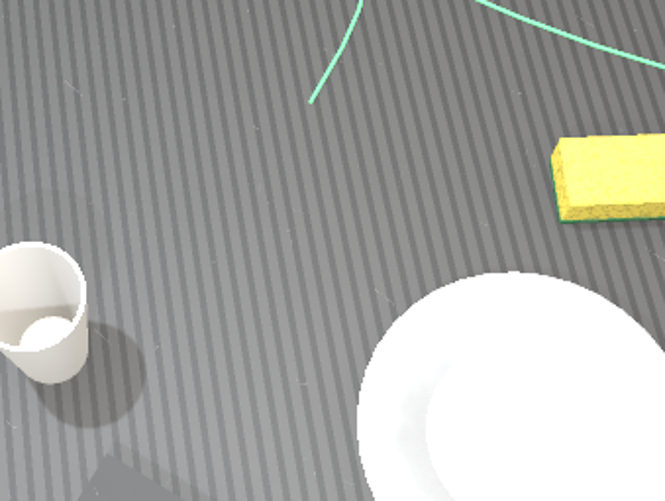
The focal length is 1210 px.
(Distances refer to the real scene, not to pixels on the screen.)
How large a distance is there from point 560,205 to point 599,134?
7.8 centimetres

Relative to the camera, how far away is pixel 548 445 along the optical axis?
2.834ft

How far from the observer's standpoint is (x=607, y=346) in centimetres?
88.7

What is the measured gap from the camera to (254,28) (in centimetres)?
98.2

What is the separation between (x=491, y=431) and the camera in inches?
34.04

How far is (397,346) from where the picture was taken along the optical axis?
2.856 ft

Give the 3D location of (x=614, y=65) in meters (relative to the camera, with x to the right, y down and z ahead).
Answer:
(0.224, -0.147, 0.990)

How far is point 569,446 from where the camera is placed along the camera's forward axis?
86.4cm

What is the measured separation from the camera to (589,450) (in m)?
0.864

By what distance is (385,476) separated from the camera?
835mm

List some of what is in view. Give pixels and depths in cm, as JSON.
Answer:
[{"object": "plate", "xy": [526, 439], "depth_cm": 86.4}, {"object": "sponge", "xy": [616, 179], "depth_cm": 91.0}, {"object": "cup", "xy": [34, 309], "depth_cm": 85.5}]

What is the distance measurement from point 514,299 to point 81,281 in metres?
0.317

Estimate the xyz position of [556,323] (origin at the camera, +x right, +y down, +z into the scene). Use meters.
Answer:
(0.160, 0.052, 0.892)
